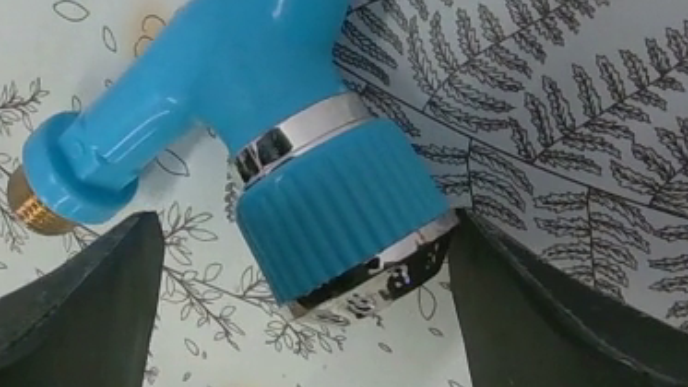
The blue faucet within 6 centimetres of the fingers' ends?
yes
